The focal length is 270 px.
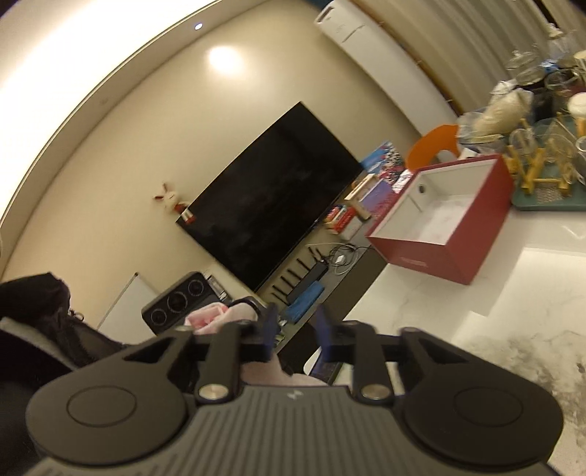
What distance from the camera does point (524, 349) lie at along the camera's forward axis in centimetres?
24.9

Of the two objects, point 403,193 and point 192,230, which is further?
point 192,230

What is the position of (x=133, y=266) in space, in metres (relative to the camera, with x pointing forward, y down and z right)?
(1.640, 0.080, -1.117)

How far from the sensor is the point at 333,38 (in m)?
1.622

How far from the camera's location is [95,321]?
1571 mm

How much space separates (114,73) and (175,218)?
3.594 ft

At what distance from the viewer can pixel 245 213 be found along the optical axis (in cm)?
173.7

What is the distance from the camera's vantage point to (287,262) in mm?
1880

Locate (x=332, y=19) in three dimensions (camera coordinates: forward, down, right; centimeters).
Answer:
(148.6, -176.6, 26.0)

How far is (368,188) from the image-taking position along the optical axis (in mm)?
1793

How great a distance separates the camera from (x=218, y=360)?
0.230 ft

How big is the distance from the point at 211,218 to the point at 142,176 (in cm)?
59.0

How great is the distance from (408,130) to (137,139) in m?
2.138

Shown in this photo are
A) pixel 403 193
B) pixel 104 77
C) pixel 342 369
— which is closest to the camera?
pixel 342 369

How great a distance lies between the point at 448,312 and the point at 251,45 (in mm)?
2219

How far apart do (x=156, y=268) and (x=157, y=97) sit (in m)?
1.227

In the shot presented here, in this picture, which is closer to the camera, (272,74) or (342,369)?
(342,369)

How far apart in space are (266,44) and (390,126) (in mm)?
1218

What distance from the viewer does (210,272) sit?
1768 millimetres

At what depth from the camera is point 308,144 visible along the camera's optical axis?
1.784 meters

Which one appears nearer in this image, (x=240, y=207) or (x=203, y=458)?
(x=203, y=458)

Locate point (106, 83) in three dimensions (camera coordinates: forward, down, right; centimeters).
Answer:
(115.3, -107.2, -119.5)

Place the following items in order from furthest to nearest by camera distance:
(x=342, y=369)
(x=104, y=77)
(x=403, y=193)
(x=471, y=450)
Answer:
(x=104, y=77) → (x=403, y=193) → (x=342, y=369) → (x=471, y=450)
